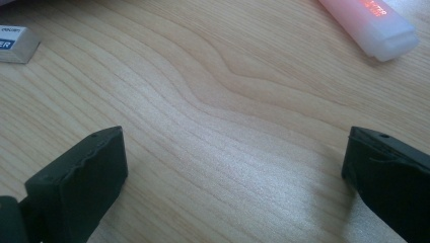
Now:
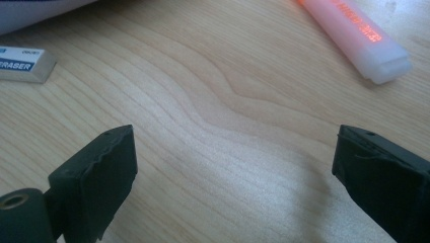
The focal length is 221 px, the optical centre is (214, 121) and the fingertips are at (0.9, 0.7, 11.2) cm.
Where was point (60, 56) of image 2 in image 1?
[44, 35]
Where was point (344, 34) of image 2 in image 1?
[346, 11]
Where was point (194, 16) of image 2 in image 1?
out of view
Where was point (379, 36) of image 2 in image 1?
[384, 11]
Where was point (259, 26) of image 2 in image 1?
[256, 5]
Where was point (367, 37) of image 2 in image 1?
[372, 13]
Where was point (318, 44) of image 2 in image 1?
[319, 22]
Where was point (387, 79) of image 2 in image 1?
[393, 56]
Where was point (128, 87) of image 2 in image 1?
[117, 67]
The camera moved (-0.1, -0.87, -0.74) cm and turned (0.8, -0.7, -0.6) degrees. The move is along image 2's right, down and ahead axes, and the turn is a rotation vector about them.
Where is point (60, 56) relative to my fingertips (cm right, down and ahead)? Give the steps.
Match in image 1: (44, 35)
Lens distortion: small
Corrected for the turn = (44, 35) rotated by (-0.8, 0.7, 0.6) degrees = (50, 38)
Disparity in y = 38 - 56 = -18 px
Pixels from centre = 38 - 121 = -83 px
Depth = (focal length × move down - pixels from centre × move ahead) / disparity = (221 × (-0.87) - (-83) × (-0.74)) / (-18) = (-192.27 - 61.42) / (-18) = -253.69 / (-18) = 14.1 cm
Right of the camera = (x - centre x) × depth / focal length = (60 - 214) × 14.1 / 221 = -9.8 cm
Down from the camera = (y - centre y) × depth / focal length = (56 - 121) × 14.1 / 221 = -4.1 cm
From the fingertips = (right, down, depth) - fingertips = (-9.8, -4.1, 14.1) - (0.9, 0.7, 11.2) = (-10.7, -4.8, 2.9) cm
Is that point where the fingertips would close? no
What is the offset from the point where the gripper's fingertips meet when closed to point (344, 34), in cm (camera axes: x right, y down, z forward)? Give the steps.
Match in image 1: (346, 11)
Lens distortion: small
Corrected for the turn = (346, 11) rotated by (-0.8, 0.7, 0.6) degrees = (350, 15)
Disparity in y = 15 - 34 = -19 px
Pixels from centre = 15 - 121 = -106 px
Depth = (focal length × move down - pixels from centre × move ahead) / disparity = (221 × (-0.87) - (-106) × (-0.74)) / (-19) = (-192.27 - 78.44) / (-19) = -270.71 / (-19) = 14.2 cm
Right of the camera = (x - centre x) × depth / focal length = (344 - 214) × 14.2 / 221 = 8.4 cm
Down from the camera = (y - centre y) × depth / focal length = (34 - 121) × 14.2 / 221 = -5.6 cm
From the fingertips = (right, down, depth) - fingertips = (8.4, -5.6, 14.2) - (0.9, 0.7, 11.2) = (7.5, -6.3, 3.0) cm
Is that point where the fingertips would close? no
